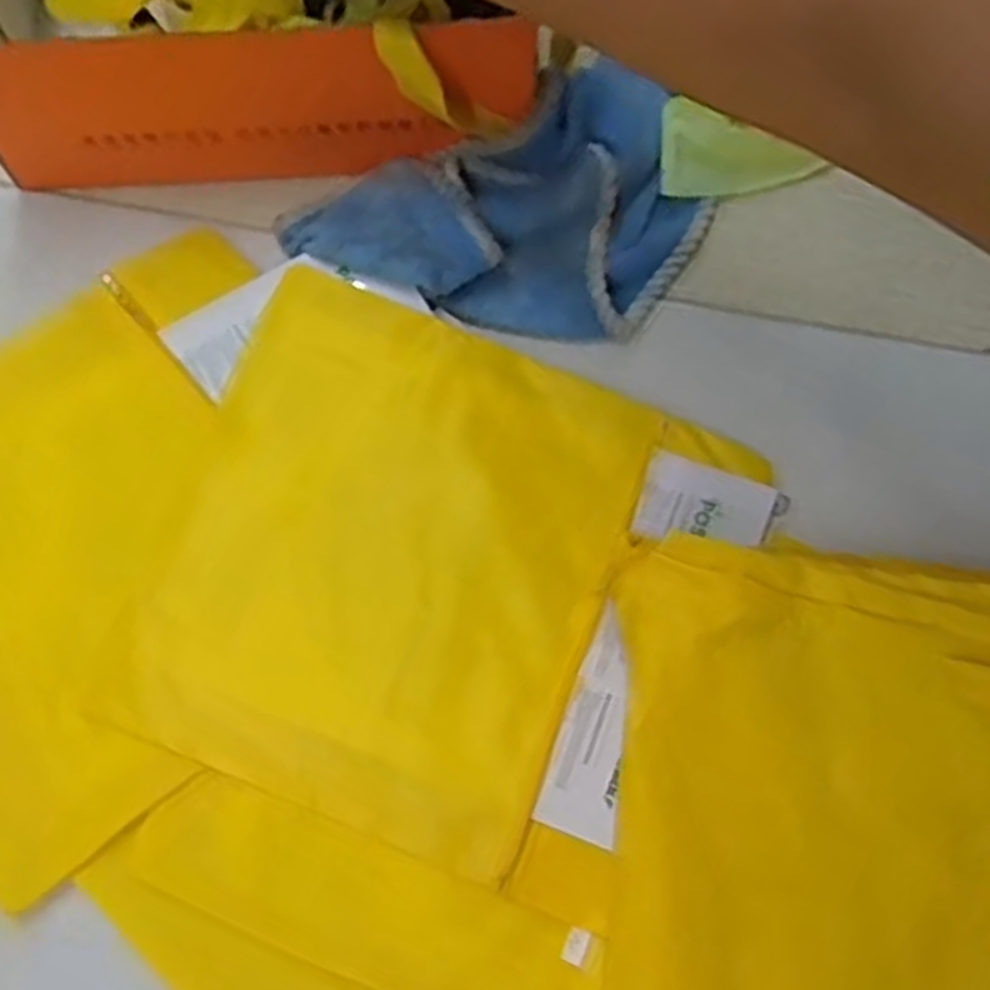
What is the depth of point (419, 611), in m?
0.503
